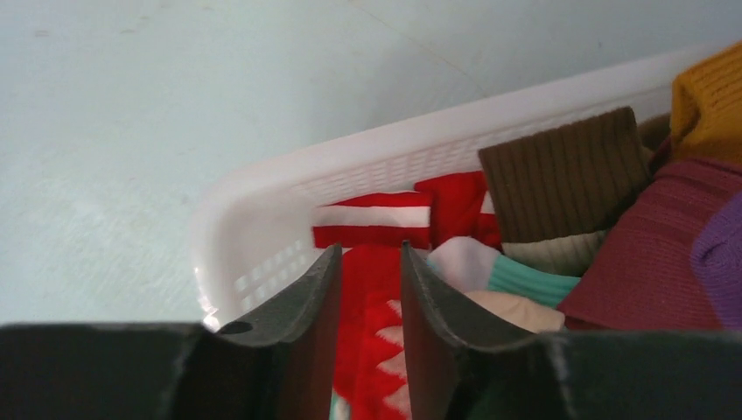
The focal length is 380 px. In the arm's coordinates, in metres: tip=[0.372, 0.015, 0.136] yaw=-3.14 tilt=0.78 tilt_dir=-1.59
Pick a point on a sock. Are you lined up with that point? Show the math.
Sock: pixel (568, 174)
Going straight down, the gripper lands at: (367, 219)
Gap right in the image ≈ 0.100 m
Gap up in the image ≈ 0.030 m
Image right, in the arm's axes = (cos(yaw), sin(yaw)) = (cos(-3.14), sin(-3.14)) = (-1.000, -0.002)
Image up, in the arm's axes = (-sin(yaw), cos(yaw)) = (0.002, -1.000)
Move = gap right · image right + gap up · image up = 0.100 · (-1.000, -0.002) + 0.030 · (0.002, -1.000) = (-0.100, -0.030) m
Goal = tip + move = (0.372, 0.015) + (-0.100, -0.030) = (0.272, -0.015) m
Distance to move = √((-0.100)² + (-0.030)²) = 0.104 m
Lined up (within 0.02 m)? 0.104 ≥ 0.02, so no
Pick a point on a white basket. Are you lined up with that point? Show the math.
White basket: pixel (254, 253)
Going straight down, the gripper lands at: (367, 219)
Gap right in the image ≈ -0.057 m
Gap up in the image ≈ -0.009 m
Image right, in the arm's axes = (cos(yaw), sin(yaw)) = (cos(-3.14), sin(-3.14)) = (-1.000, -0.002)
Image up, in the arm's axes = (-sin(yaw), cos(yaw)) = (0.002, -1.000)
Move = gap right · image right + gap up · image up = -0.057 · (-1.000, -0.002) + (-0.009) · (0.002, -1.000) = (0.057, 0.009) m
Goal = tip + move = (0.372, 0.015) + (0.057, 0.009) = (0.429, 0.024) m
Distance to move = √(0.057² + 0.009²) = 0.058 m
Lined up (within 0.02 m)? 0.058 ≥ 0.02, so no
